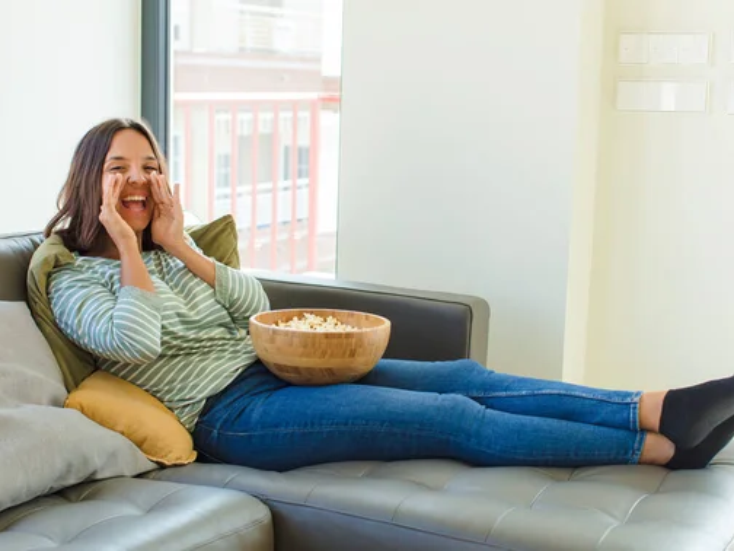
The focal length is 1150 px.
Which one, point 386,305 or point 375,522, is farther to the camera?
point 386,305

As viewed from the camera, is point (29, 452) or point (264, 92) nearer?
point (29, 452)

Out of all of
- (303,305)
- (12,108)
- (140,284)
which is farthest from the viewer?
(12,108)

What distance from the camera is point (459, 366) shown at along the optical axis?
2469 mm

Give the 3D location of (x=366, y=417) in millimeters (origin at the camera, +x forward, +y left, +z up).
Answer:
(2270, 1, -279)

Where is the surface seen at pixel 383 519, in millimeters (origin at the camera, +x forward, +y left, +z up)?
(2006, -29, -424)

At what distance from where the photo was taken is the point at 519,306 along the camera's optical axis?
3109 mm

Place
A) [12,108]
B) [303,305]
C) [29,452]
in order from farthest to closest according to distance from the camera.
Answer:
1. [12,108]
2. [303,305]
3. [29,452]

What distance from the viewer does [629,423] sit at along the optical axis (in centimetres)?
222

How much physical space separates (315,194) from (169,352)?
1.37m

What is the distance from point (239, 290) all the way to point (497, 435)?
2.29ft

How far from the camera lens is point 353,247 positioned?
3.33 meters

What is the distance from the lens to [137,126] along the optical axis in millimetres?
2598

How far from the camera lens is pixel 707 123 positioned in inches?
117

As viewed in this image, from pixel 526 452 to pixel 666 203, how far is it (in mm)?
1112

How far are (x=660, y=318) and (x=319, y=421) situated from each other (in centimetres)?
123

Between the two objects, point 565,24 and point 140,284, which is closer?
point 140,284

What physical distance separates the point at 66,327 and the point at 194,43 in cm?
165

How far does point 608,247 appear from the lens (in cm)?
316

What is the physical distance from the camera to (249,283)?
2.63m

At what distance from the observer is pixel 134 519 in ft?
6.27

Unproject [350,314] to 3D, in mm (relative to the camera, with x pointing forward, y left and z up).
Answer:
(2580, 37, -86)

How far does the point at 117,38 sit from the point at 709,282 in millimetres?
1962
